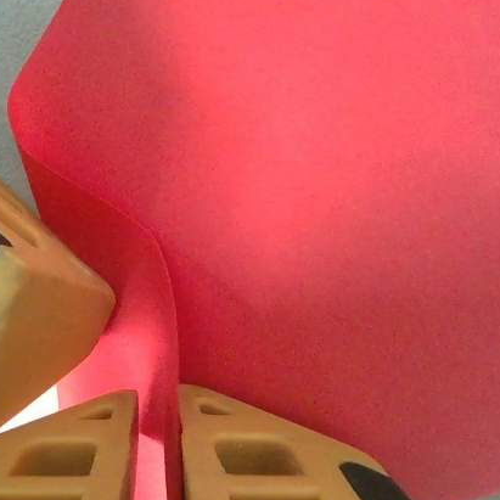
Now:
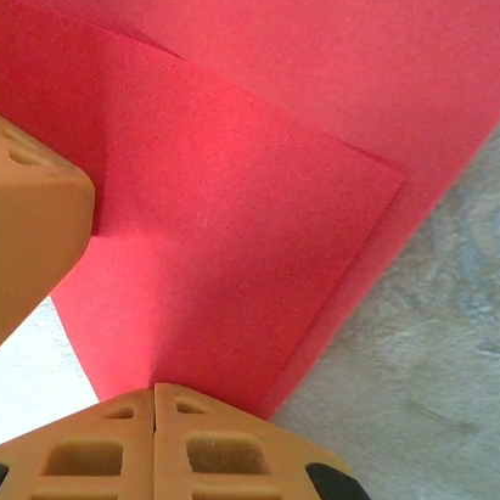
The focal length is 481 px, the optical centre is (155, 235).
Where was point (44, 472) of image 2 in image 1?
on the gripper
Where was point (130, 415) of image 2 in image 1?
on the gripper
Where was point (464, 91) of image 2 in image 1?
out of view
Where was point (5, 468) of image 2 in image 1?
on the gripper
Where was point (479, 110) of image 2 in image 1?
out of view
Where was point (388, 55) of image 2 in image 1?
out of view
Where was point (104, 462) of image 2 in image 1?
on the gripper
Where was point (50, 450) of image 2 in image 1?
on the gripper
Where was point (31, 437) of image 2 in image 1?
on the gripper
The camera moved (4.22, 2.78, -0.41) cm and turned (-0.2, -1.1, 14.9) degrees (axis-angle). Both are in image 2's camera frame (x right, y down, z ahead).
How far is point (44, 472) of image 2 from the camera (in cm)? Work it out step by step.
In image 1: it moves with the camera, so can't triangulate
Estimated depth ≈ 6.3 cm
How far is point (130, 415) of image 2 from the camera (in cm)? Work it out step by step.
In image 1: it moves with the camera, so can't triangulate
Estimated depth ≈ 8.0 cm
